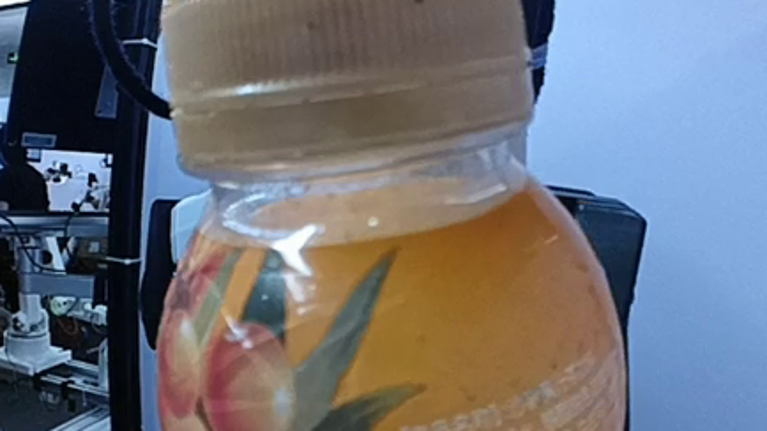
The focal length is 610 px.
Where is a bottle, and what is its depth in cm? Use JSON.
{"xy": [393, 366], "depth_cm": 6.1}
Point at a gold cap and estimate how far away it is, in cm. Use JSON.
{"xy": [343, 52], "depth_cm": 6.1}
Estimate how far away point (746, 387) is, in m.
0.575
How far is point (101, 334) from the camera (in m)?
1.160
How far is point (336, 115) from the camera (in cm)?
6.3
